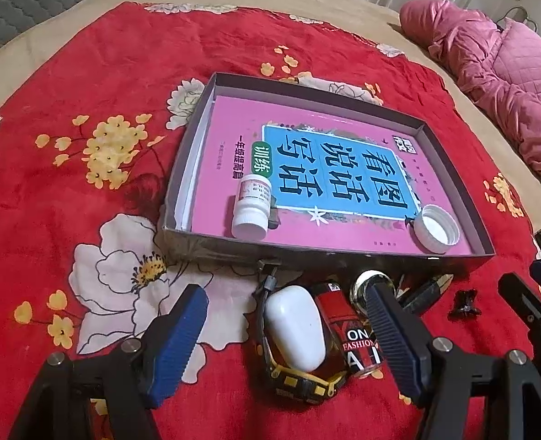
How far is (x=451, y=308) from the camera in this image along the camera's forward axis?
21.6 cm

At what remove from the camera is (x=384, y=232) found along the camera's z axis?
241 millimetres

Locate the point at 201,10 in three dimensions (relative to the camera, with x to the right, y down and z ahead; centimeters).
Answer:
(-15.7, -44.6, 46.7)

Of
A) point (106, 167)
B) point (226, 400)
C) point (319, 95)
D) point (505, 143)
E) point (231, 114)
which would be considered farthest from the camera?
point (505, 143)

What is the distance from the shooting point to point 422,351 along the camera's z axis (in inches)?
2.68

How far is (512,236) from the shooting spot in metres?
0.299

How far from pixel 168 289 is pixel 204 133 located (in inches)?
6.14

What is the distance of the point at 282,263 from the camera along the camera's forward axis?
19.6cm

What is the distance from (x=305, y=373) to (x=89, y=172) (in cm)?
23.5

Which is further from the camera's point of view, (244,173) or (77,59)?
(77,59)

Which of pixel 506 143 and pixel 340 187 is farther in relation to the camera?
pixel 506 143

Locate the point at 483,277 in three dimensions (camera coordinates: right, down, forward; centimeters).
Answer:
(23.5, 6.6, 24.2)

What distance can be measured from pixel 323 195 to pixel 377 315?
16.2 cm

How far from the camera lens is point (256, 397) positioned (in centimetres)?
15.1

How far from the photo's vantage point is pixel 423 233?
23.5 centimetres

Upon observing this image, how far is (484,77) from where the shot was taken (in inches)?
22.91

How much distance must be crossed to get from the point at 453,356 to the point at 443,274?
0.610 ft
